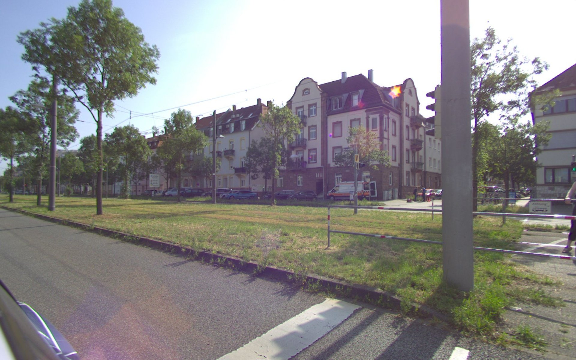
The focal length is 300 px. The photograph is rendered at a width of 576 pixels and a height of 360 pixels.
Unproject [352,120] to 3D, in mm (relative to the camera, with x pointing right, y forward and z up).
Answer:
(9368, 40718, 7752)

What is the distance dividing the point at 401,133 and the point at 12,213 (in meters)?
41.9

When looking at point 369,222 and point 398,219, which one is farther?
point 398,219

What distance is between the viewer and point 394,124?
136 feet

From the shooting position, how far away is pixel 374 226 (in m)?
10.2

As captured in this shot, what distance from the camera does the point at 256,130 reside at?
181ft

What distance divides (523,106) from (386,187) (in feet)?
89.4

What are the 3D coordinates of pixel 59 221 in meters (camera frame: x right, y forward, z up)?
(-9.94, 13.26, -1.83)

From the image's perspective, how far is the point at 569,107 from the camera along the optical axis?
30.7m

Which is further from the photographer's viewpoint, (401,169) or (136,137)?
(401,169)

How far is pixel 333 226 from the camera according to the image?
1022 centimetres

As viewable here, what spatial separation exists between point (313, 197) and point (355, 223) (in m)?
19.9

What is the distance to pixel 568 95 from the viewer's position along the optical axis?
26745 mm

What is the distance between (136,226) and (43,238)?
8.30ft

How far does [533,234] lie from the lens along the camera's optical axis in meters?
8.52

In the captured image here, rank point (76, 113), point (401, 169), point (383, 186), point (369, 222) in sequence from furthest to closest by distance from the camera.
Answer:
point (401, 169)
point (383, 186)
point (76, 113)
point (369, 222)

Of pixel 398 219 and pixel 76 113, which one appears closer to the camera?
pixel 398 219

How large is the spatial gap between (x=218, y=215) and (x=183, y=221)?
3.06 m

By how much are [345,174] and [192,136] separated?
2140 centimetres

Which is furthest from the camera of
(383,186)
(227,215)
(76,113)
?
(383,186)

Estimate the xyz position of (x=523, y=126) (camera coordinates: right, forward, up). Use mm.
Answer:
(17642, 22044, 3787)

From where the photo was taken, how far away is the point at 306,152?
1782 inches

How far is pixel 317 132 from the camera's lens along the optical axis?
44.1m
